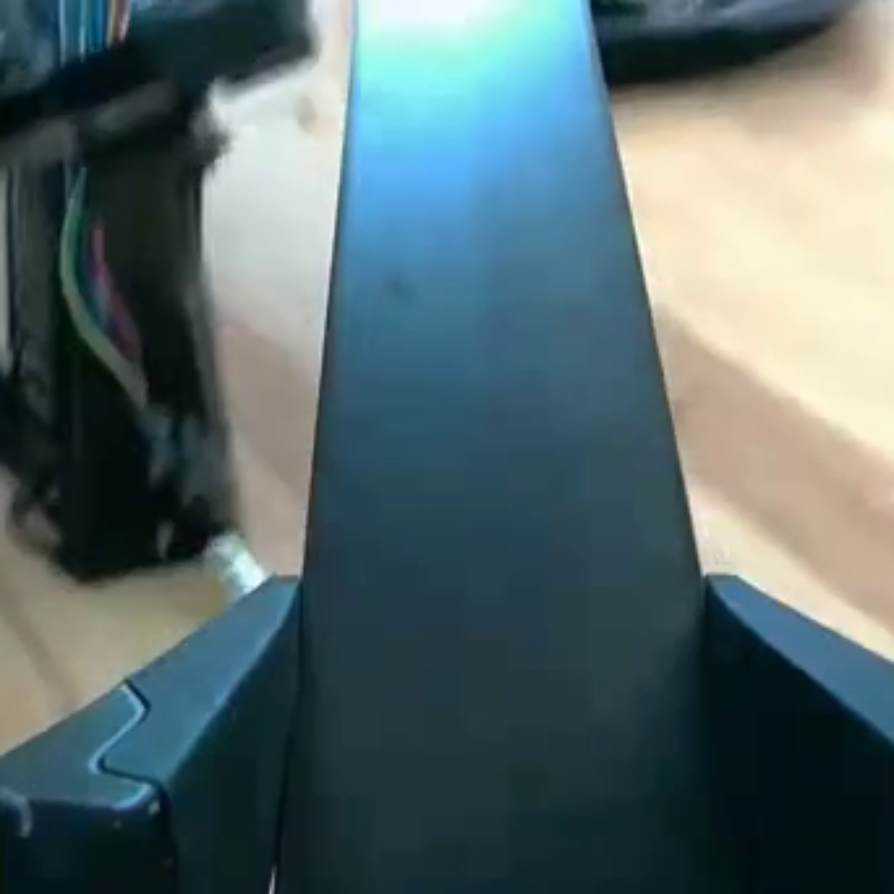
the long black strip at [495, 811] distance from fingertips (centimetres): 3
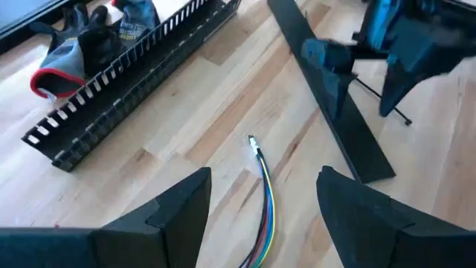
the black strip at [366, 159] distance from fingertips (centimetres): 27
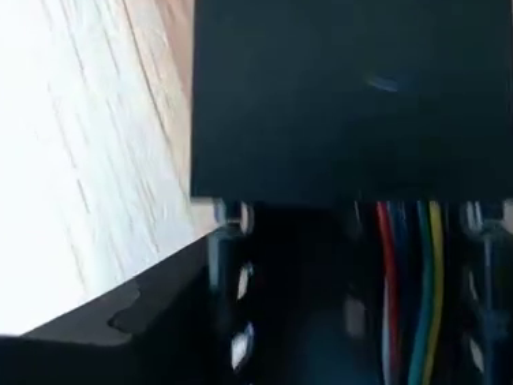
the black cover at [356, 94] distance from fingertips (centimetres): 5
